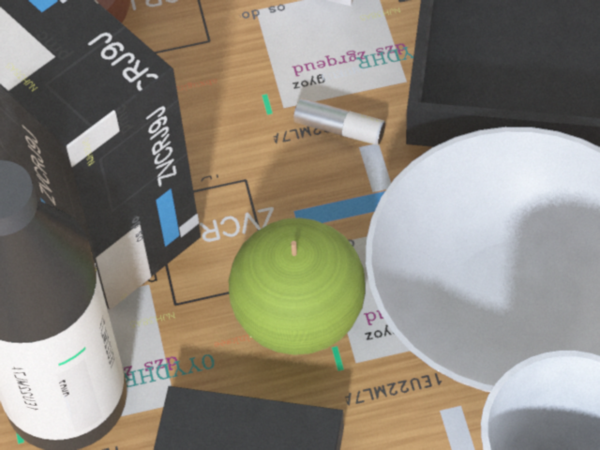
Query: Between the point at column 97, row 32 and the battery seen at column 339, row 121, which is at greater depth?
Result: battery seen at column 339, row 121
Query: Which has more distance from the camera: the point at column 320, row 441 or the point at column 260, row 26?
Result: point at column 260, row 26
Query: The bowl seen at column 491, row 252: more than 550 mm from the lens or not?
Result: yes
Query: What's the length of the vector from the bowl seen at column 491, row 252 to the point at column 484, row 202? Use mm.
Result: 28
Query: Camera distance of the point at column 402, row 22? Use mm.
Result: 1047
